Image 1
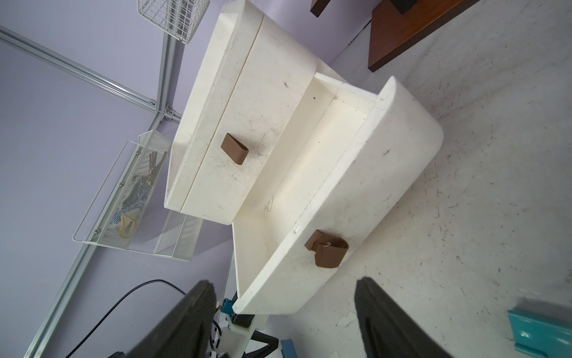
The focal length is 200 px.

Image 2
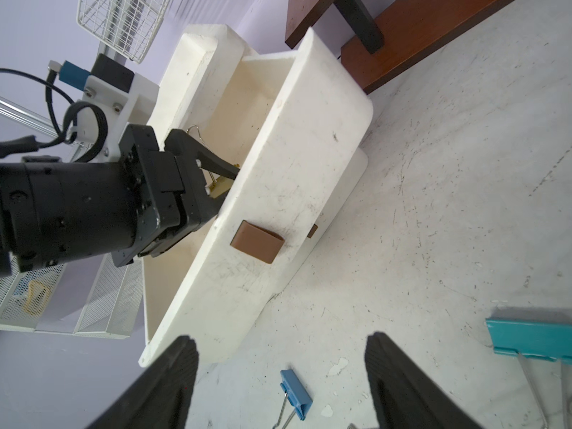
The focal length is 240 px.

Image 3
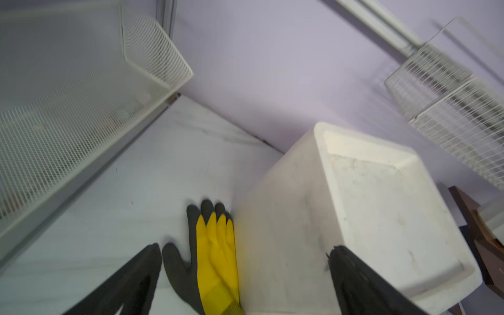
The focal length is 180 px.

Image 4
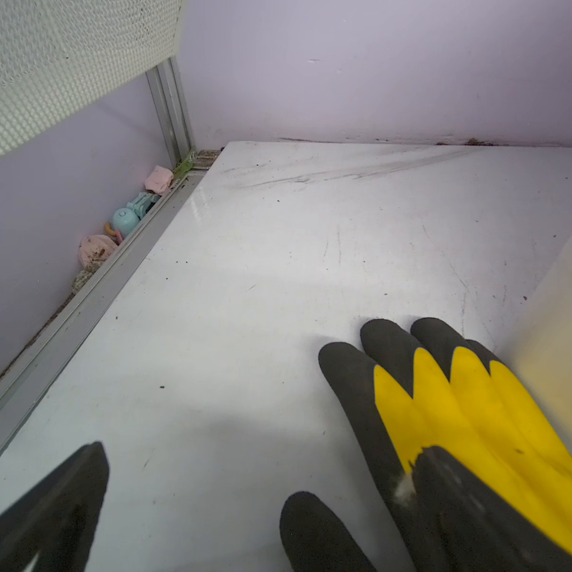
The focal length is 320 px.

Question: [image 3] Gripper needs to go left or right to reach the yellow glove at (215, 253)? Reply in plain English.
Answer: Left, no doubt.

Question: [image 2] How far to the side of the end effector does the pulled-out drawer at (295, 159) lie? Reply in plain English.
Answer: For the pulled-out drawer at (295, 159): 11 millimetres right.

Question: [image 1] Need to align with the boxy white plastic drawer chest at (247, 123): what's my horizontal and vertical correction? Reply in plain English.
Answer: The offset is 45 millimetres left and 30 millimetres up.

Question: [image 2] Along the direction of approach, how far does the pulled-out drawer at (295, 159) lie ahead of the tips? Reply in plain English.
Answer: About 105 millimetres.

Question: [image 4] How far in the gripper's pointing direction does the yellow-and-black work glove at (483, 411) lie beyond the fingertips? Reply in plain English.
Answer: 47 millimetres from the fingertips.

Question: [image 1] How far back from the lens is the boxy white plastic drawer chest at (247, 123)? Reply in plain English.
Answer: It's roughly 249 millimetres from the lens.

